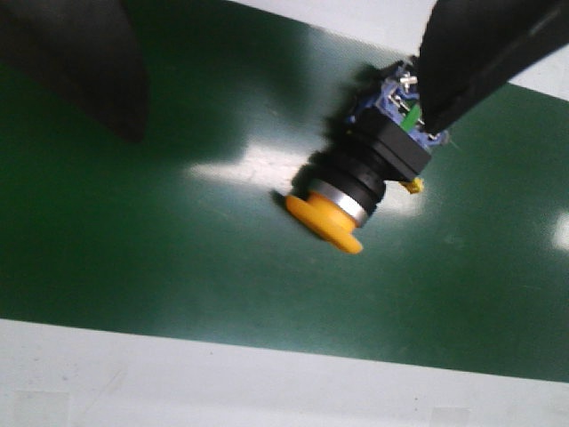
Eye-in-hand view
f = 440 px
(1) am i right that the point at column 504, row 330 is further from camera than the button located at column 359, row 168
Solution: yes
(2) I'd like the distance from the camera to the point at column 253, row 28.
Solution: 18.9 cm
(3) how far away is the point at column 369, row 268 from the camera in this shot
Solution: 21.9 cm
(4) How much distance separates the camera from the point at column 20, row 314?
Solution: 19.0 cm
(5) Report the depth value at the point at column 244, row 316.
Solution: 21.0 cm
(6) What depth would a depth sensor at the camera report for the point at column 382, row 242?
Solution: 21.8 cm
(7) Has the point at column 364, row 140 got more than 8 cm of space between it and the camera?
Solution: yes
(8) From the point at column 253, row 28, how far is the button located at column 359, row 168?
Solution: 7.6 cm
